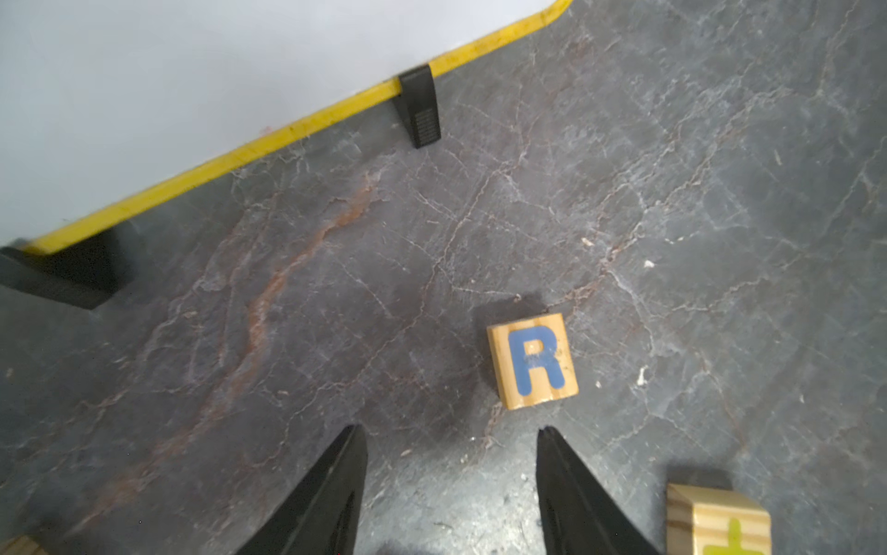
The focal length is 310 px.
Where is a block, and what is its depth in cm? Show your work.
Position in the image: (528, 343)
Endpoints: (495, 369), (569, 353)
Size in pixels = sqrt((569 - 495)^2 + (369 - 353)^2) = 76 px
Physical size: about 3.0 cm
Distance from the camera = focal length * physical size / size in pixels = 310 * 3.0 / 76 = 12.2 cm
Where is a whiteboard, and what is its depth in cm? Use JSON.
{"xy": [140, 87], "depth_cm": 9.3}
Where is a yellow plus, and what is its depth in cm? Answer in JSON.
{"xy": [734, 533], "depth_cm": 11.6}
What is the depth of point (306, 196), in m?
0.141
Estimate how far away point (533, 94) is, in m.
0.153
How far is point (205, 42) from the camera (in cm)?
9.2
